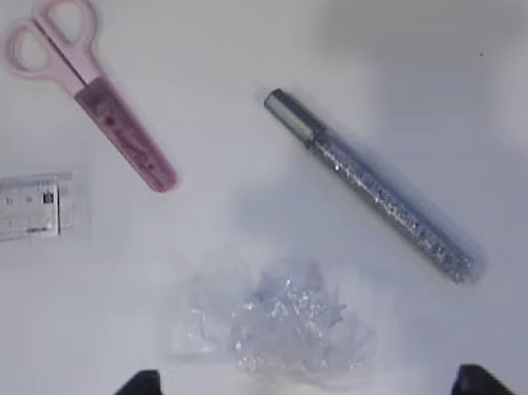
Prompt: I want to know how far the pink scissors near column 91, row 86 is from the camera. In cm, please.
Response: approx. 32.9cm

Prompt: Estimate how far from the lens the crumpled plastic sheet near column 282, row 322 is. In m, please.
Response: approx. 0.310m

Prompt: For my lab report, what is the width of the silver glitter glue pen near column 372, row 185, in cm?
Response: approx. 1.5cm

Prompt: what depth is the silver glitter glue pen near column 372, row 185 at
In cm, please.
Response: approx. 29.8cm

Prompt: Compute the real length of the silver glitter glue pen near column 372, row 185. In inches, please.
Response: approx. 5.2in

